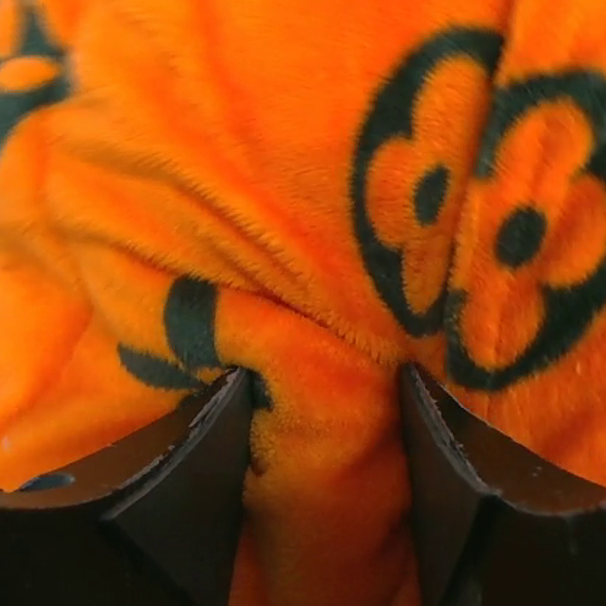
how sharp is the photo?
a bit soft and grainy
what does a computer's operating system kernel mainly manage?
hardware resources, like memory and cpu time
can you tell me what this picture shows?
Two dark gripper fingers are reaching into a rumpled, plush orange fabric printed with dark flower-like designs.
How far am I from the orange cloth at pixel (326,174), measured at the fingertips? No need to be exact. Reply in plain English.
The gap between the jaw tips and the orange cloth at pixel (326,174) is about 5 cm.
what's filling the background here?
Soft, fuzzy fabric in bright orange with dark printed shapes fills the background.
